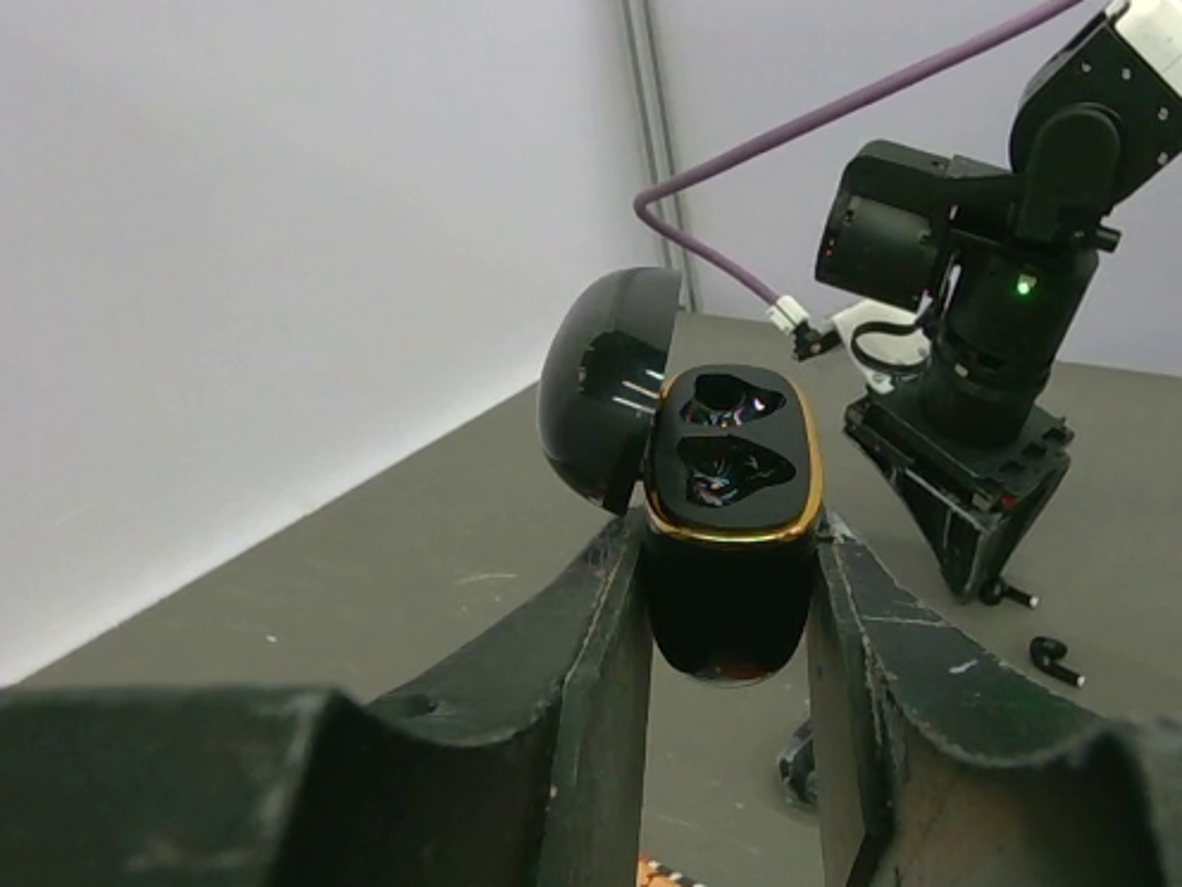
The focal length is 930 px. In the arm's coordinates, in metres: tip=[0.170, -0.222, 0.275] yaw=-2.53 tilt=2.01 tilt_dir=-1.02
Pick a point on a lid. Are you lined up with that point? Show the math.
Lid: pixel (604, 368)
Going straight down, the gripper lands at: (730, 531)
Error right in the picture ≈ -0.009 m
Error up in the picture ≈ -0.024 m (measured parallel to the ground, though from here the point appears above the landing spot)
Picture right, in the arm's axes = (cos(yaw), sin(yaw)) = (cos(-2.53), sin(-2.53)) = (-0.819, -0.574)
Picture up, in the arm's axes = (-sin(yaw), cos(yaw)) = (0.574, -0.819)
Move = error right × picture right + error up × picture up = -0.009 × (-0.819, -0.574) + (-0.024) × (0.574, -0.819) = (-0.006, 0.025) m
Target = tip + move = (0.170, -0.222) + (-0.006, 0.025) = (0.164, -0.197) m
Distance to move = √((-0.006)² + 0.025²) = 0.026 m
Lined up (within 0.02 m)? 0.026 ≥ 0.02, so no
